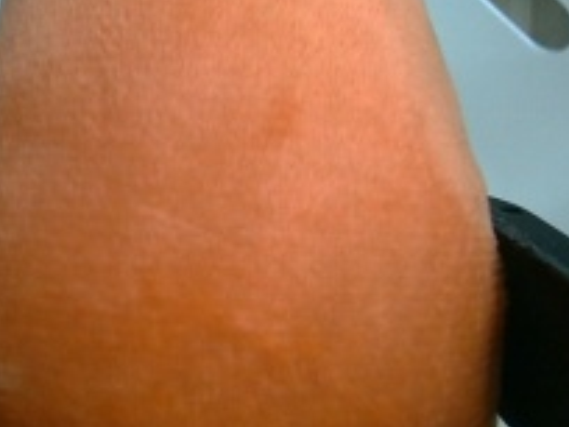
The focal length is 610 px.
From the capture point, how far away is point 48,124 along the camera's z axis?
6.3cm

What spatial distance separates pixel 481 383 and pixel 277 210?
0.113 feet

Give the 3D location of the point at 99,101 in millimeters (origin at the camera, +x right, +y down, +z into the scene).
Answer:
(-20, -12, 63)

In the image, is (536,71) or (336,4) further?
(536,71)

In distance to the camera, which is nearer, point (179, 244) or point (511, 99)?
point (179, 244)

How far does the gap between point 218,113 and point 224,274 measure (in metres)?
0.017

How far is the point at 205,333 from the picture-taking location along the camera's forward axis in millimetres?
62

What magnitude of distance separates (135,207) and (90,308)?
0.011 m

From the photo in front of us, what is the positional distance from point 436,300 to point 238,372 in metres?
0.024

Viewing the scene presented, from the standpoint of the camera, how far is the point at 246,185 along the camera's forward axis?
6.4 cm

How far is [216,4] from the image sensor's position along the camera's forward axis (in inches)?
2.58

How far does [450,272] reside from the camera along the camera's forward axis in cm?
7.4

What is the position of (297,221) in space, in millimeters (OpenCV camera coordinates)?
(1, 1, 65)

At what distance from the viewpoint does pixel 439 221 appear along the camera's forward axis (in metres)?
0.073

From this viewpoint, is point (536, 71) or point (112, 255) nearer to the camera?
point (112, 255)

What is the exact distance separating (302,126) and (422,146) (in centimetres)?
1.5

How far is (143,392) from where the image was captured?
0.201 ft

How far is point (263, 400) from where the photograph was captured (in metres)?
0.064

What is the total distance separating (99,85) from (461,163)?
0.044m

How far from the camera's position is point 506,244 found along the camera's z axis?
0.285ft

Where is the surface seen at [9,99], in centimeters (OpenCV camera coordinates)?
(-3.1, -1.3, 6.5)
